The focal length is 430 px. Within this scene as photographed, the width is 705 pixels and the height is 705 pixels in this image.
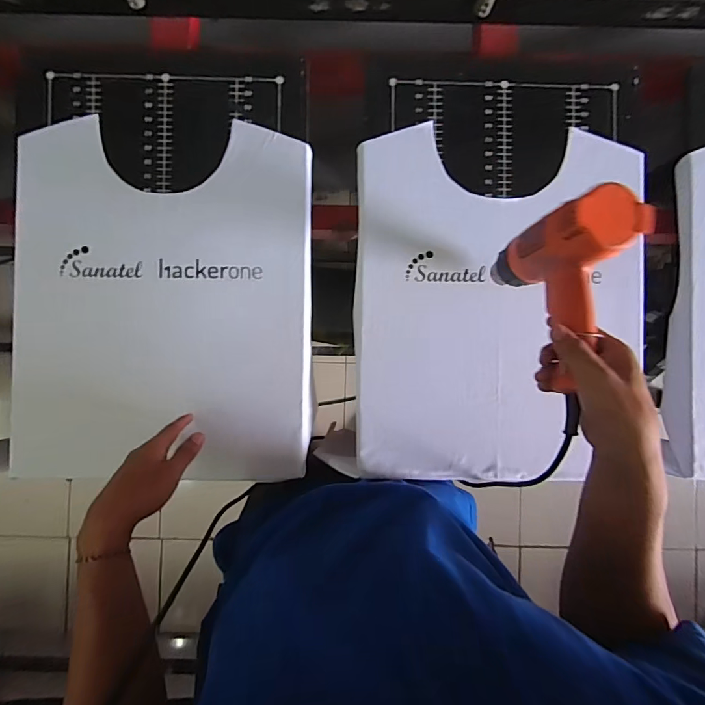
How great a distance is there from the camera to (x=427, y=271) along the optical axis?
0.607 meters

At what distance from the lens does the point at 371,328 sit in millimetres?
600

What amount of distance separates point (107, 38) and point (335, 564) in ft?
2.547

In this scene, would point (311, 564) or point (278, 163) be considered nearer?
point (311, 564)

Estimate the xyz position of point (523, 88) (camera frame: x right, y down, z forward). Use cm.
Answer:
(25.7, -39.6, 64.3)

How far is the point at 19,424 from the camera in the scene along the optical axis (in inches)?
22.76

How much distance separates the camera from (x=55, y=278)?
594 mm

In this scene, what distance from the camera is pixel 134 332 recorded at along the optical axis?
0.602 meters

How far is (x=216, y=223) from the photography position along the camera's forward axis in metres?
0.609

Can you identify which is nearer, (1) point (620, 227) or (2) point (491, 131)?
(1) point (620, 227)

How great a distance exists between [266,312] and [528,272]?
340mm

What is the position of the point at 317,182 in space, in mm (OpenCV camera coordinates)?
(-130, -636, 1605)

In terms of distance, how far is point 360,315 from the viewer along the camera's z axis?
0.617 m

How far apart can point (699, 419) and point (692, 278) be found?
204mm

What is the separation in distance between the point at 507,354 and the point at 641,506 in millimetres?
275

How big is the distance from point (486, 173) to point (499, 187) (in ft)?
0.091

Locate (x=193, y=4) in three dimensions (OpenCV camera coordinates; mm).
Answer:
(-229, -500, 617)

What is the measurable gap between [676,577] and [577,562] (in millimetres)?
1738

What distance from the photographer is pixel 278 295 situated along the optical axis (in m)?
0.598

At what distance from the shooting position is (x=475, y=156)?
0.615m
